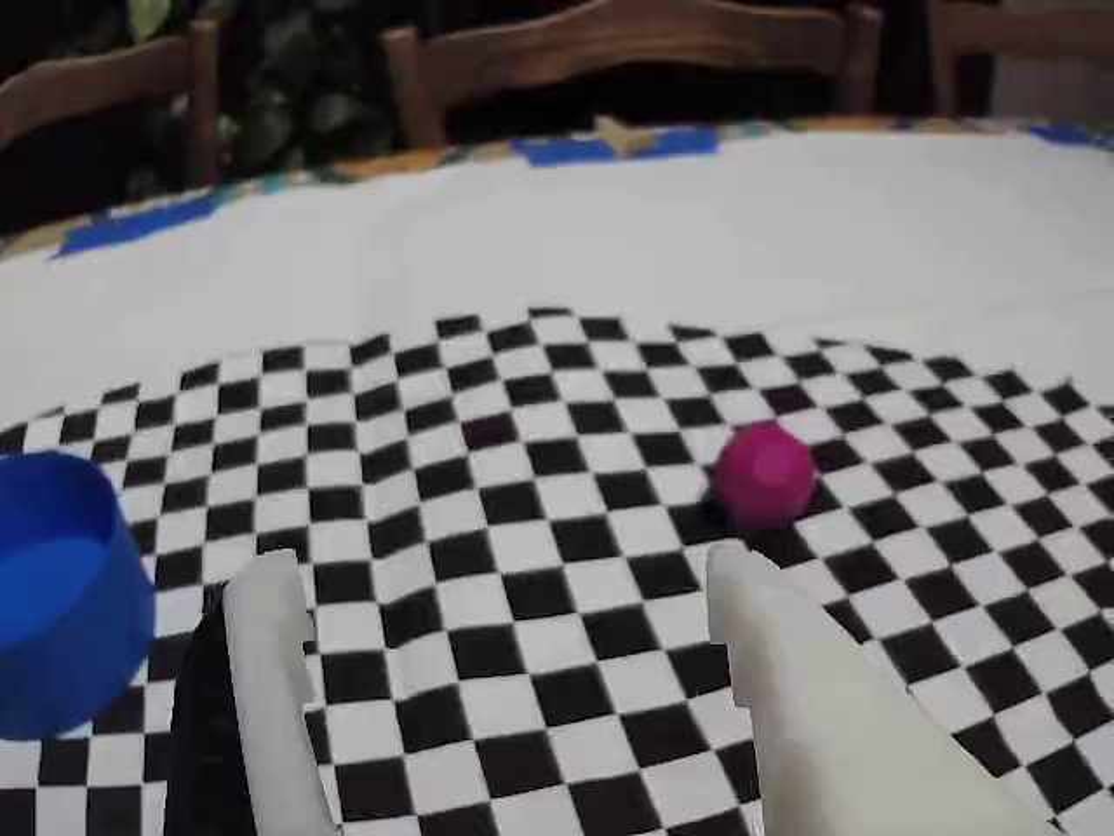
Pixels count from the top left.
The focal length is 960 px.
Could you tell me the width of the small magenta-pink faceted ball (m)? 0.032 m
